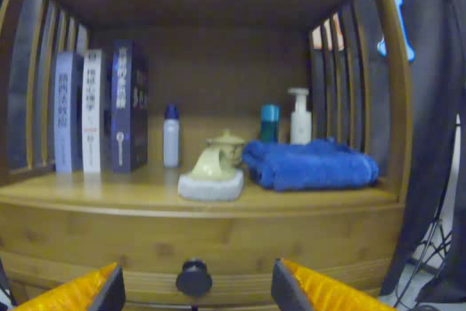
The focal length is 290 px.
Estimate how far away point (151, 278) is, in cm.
31.2
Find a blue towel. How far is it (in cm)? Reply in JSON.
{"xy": [320, 165], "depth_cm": 36.4}
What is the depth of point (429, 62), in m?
0.71
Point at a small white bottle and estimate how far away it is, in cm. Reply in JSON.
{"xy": [169, 111], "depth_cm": 57.2}
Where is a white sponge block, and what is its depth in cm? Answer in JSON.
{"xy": [197, 189], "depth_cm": 33.0}
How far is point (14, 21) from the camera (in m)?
0.32
